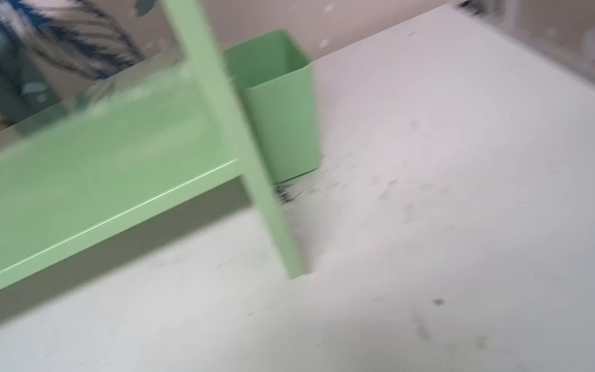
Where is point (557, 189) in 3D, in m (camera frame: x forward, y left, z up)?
(0.294, -0.183, -0.004)

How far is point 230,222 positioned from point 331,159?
0.376 feet

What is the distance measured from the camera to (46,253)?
7.38 inches

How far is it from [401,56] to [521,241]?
26.5cm

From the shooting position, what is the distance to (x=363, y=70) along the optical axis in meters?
0.468

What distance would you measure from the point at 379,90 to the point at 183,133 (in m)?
0.264

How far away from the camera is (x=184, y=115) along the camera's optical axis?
0.247 meters

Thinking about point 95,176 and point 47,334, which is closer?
point 95,176

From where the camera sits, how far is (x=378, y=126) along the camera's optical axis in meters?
0.390

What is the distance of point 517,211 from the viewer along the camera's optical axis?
289mm

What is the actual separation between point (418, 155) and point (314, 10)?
258mm

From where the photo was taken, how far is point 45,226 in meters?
0.202

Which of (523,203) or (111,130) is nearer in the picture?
(111,130)

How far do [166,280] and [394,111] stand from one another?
0.895ft

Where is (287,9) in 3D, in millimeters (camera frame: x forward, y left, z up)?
(493, 17, 210)

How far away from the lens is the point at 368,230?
0.305 m

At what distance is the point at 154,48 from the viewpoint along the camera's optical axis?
47.5cm

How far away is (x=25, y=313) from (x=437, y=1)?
1.984 feet

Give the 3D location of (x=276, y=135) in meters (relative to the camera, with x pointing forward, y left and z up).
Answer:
(0.321, 0.020, 0.039)

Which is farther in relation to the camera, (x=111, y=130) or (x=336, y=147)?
(x=336, y=147)

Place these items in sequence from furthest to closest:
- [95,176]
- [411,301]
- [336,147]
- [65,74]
[65,74], [336,147], [411,301], [95,176]

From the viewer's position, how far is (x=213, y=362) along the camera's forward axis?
0.256 meters

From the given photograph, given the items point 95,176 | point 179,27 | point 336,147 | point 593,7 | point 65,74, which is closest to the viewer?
point 179,27
